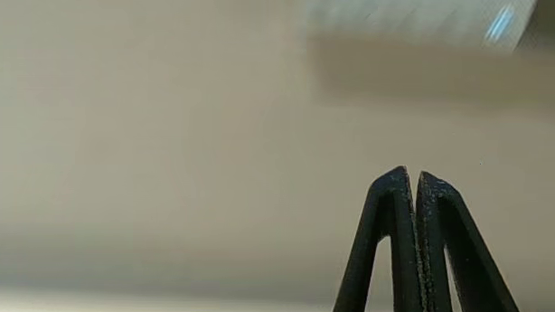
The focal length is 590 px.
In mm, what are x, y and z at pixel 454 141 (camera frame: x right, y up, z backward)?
(85, 7, -275)

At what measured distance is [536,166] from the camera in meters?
0.281

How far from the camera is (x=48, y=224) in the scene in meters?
0.330

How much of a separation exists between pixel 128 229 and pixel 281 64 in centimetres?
13.4

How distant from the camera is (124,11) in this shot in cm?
24.8

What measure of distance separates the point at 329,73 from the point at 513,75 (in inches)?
3.20

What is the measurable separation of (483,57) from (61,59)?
0.583 feet

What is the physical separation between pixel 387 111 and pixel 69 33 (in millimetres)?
137

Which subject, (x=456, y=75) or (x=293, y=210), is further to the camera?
(x=293, y=210)

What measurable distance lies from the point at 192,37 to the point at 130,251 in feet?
0.468

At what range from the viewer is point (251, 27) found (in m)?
0.247

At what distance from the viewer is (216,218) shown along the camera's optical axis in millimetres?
319

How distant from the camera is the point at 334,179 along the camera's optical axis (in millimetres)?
296

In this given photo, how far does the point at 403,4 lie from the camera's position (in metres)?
0.217

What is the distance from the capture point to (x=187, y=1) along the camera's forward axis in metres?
0.242

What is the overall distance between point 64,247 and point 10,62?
0.115m

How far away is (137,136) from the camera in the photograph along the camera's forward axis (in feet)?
0.942

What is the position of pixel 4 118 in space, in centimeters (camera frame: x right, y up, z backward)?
(-12.1, 1.6, -28.6)

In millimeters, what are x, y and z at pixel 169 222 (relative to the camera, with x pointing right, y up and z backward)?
(-56, -36, -323)
